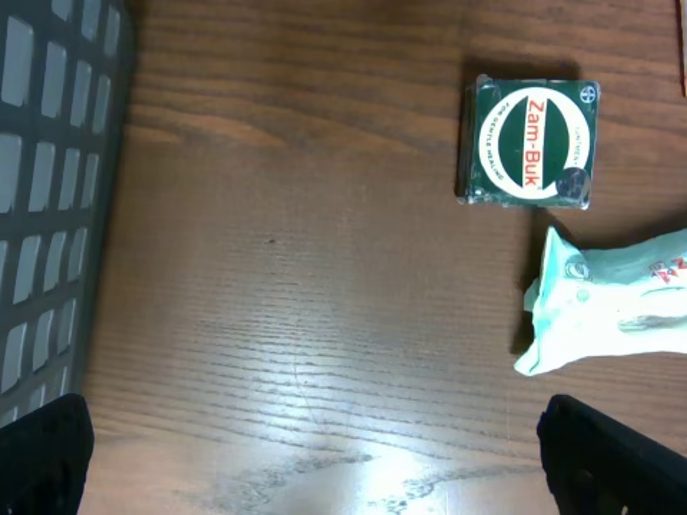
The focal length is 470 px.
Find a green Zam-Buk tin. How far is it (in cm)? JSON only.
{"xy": [528, 133], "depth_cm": 23.3}
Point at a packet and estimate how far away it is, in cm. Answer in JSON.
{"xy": [659, 295], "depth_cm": 22.5}
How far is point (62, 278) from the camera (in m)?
0.229
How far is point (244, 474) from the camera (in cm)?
28.6
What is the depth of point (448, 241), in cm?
26.4
